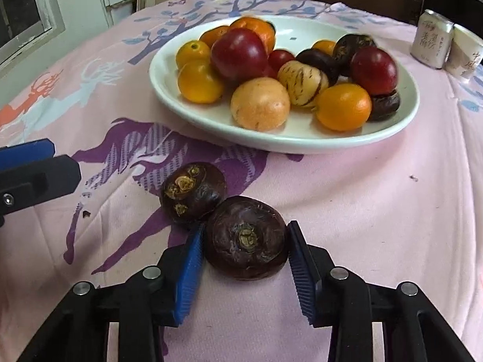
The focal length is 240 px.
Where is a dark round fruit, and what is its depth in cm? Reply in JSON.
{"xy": [246, 245], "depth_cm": 10.3}
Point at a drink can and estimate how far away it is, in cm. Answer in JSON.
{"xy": [434, 34], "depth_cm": 24.6}
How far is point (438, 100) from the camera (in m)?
0.219
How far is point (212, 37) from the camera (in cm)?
21.8
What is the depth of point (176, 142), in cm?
18.0
